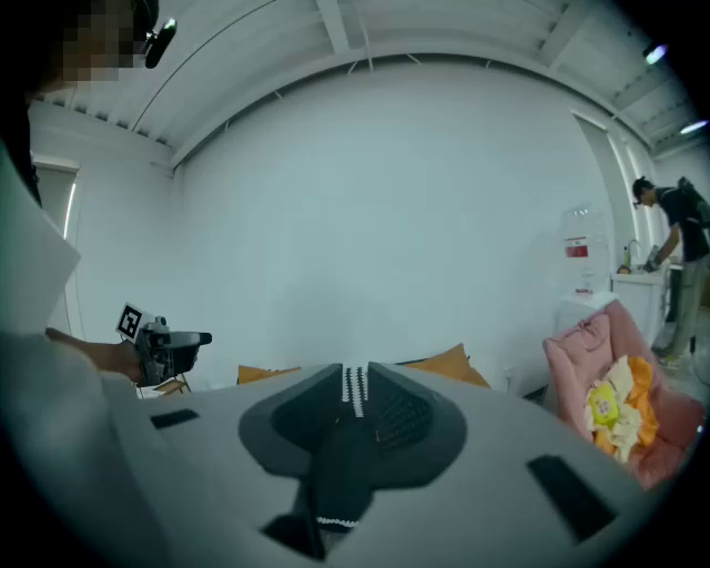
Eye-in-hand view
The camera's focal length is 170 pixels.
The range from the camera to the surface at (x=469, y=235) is 76.0cm.
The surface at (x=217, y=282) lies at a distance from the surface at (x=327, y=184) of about 104.7cm.
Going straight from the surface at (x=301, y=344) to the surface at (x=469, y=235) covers 113.7cm.
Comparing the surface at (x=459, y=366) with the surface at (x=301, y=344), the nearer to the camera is the surface at (x=459, y=366).
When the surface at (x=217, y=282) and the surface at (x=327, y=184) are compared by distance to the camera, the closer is the surface at (x=327, y=184).
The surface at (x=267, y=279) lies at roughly 96.9cm from the camera.
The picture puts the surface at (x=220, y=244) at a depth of 103.1cm.
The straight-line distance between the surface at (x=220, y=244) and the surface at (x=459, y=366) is 168.5cm.
